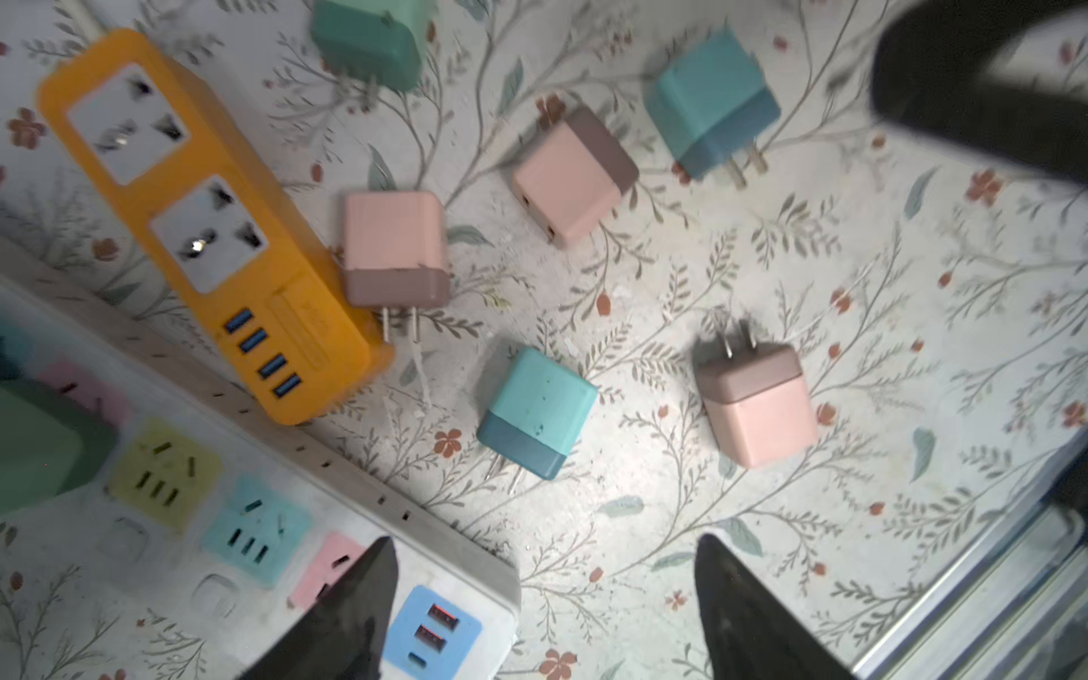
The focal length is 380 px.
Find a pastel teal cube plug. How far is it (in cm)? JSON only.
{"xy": [530, 428], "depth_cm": 17.0}
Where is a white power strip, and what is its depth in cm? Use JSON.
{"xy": [153, 562], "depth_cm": 15.7}
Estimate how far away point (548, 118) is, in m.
0.192
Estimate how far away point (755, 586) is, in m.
0.075
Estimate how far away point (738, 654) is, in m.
0.078
